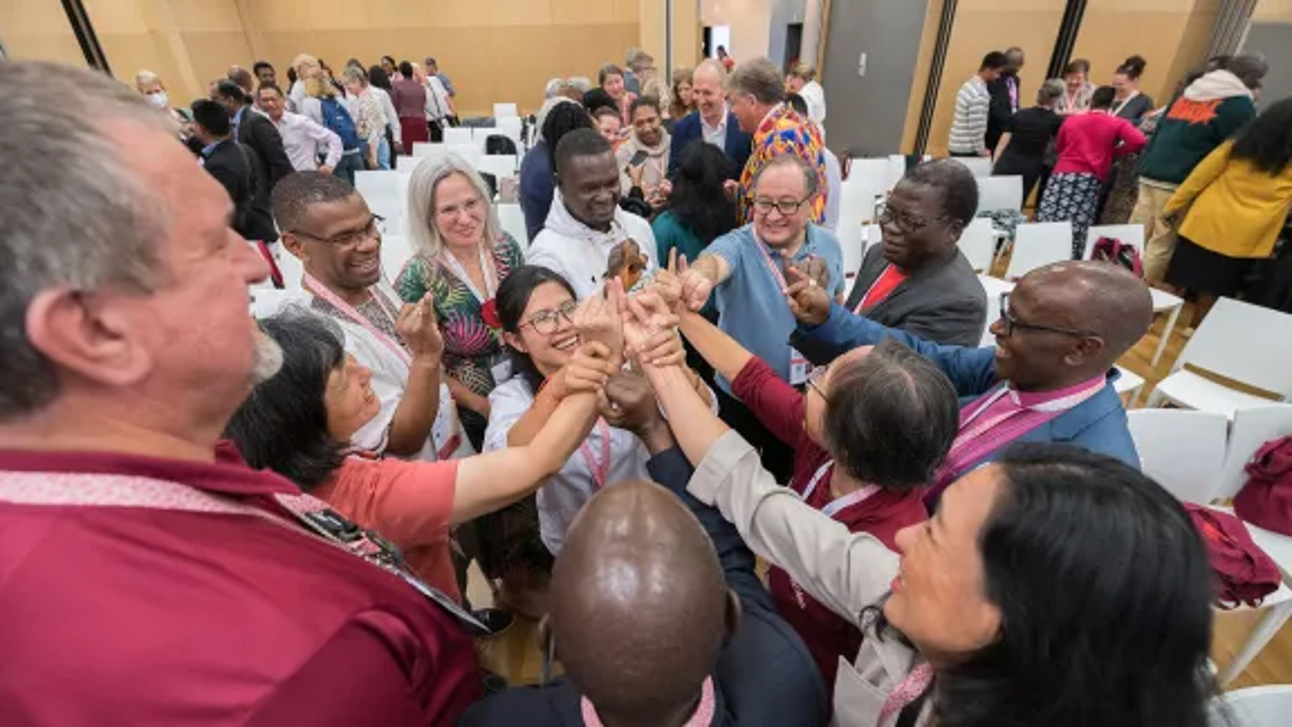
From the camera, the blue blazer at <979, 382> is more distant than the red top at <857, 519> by 371 mm.
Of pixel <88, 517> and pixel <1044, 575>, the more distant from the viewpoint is pixel <1044, 575>.
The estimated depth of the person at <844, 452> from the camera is 978 mm.
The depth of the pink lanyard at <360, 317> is 1382 mm.
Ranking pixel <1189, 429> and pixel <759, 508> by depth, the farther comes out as pixel <1189, 429>.
